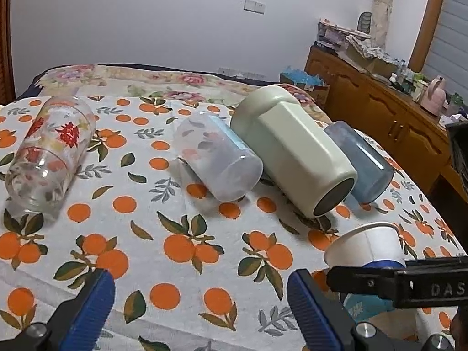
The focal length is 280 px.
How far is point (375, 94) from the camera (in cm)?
144.0
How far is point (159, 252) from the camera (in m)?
0.211
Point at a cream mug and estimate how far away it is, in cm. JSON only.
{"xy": [292, 151], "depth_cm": 25.1}
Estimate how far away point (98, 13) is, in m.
1.596
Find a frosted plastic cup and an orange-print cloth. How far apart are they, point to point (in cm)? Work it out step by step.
Frosted plastic cup: pixel (219, 156), depth ≈ 24.2 cm
Orange-print cloth: pixel (159, 261), depth ≈ 20.5 cm
Offset across the image ≈ 9.6 cm
Depth offset = 24.2 - 20.5 = 3.7 cm
Total distance = √(offset across the image² + depth offset²) = √(9.6² + 3.7²) = 10.3 cm
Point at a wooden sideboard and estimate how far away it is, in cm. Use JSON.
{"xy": [388, 110], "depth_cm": 135.3}
